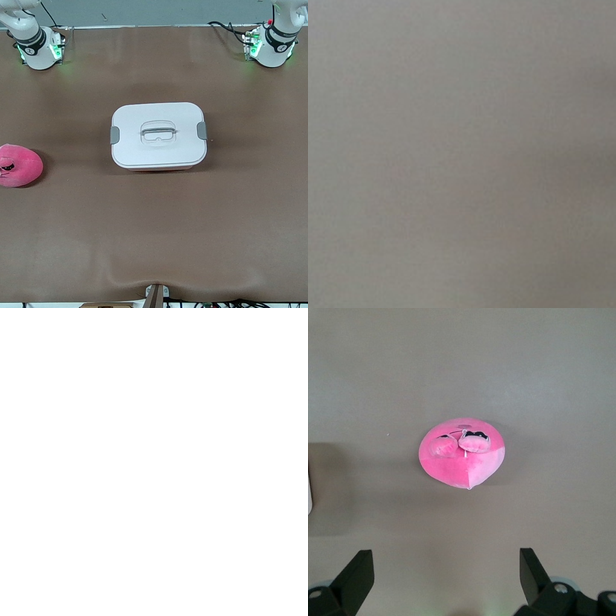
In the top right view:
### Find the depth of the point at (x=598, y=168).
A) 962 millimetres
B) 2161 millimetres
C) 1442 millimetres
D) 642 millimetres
D

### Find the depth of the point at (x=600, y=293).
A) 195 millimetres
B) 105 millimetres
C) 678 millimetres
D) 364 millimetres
C

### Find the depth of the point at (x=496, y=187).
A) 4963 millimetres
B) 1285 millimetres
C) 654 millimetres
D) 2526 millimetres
C

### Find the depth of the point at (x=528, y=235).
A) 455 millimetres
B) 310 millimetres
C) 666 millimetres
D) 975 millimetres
C

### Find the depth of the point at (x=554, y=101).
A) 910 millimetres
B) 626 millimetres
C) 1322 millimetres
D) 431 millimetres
B

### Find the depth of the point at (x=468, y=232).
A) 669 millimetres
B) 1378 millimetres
A

